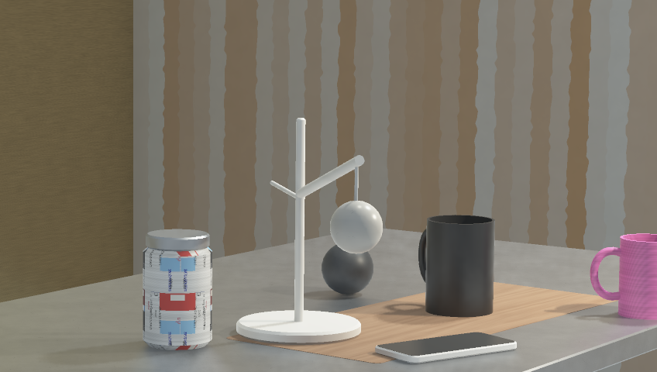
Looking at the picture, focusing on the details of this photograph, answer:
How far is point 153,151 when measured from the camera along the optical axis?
673.2 centimetres

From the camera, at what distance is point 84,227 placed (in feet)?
21.620

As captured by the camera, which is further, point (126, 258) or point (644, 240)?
point (126, 258)

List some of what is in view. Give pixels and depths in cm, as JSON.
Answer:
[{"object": "phone", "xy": [445, 347], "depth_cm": 230.4}]

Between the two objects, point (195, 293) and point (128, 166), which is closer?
point (195, 293)

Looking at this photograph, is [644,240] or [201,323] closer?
[201,323]

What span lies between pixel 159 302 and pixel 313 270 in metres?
0.585

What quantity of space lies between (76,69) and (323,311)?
4.123 meters

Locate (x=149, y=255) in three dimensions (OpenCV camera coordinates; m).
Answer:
(-0.197, 0.076, 2.311)

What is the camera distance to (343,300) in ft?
8.661

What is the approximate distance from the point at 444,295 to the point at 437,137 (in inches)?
143.96

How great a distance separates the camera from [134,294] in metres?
2.661

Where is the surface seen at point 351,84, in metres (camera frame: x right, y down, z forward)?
(0.069, -0.306, 6.313)

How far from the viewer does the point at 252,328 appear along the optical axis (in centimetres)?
237.3

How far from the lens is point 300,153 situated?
238.9 centimetres

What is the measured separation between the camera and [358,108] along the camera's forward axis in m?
6.309

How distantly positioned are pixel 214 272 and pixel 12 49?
138.53 inches

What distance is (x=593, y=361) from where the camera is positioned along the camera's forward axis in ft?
7.747
